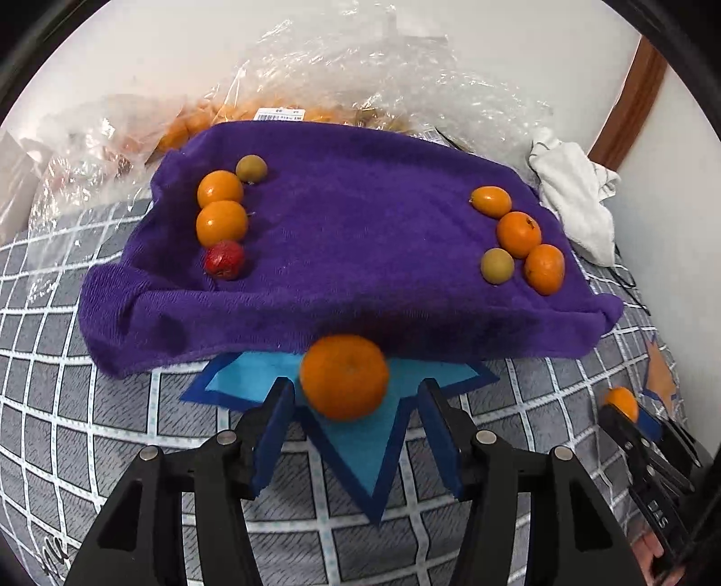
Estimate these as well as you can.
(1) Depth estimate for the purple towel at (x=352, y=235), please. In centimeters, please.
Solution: Roughly 18.6 cm.
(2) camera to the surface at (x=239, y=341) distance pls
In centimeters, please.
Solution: Roughly 12.2 cm.
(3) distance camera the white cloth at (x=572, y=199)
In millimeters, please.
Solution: Roughly 246 mm.
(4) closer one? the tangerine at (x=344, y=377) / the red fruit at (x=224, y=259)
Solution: The tangerine.
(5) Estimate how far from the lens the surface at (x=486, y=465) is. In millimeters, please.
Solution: Roughly 63 mm.
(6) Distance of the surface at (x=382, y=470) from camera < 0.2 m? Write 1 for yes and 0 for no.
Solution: 1
